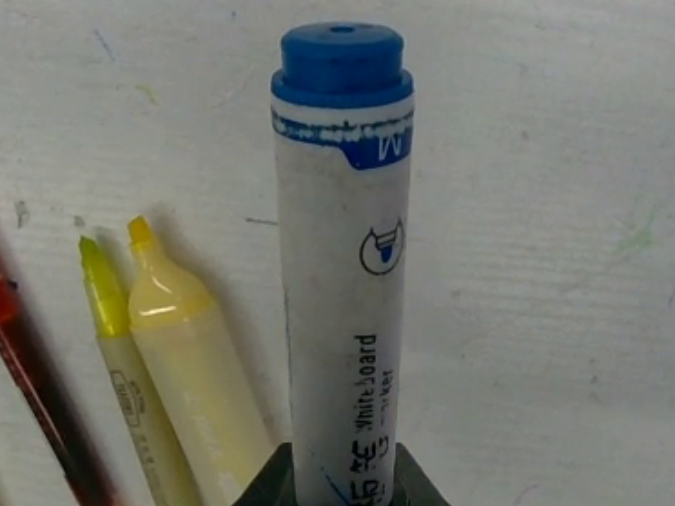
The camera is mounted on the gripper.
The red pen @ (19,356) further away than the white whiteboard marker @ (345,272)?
yes
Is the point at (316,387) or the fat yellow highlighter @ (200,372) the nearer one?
point at (316,387)
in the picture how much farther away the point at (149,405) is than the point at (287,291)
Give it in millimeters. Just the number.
101
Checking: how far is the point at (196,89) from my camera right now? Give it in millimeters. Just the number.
172
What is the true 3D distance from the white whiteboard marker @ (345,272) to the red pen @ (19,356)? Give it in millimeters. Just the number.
139
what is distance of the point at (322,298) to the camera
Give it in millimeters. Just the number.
83
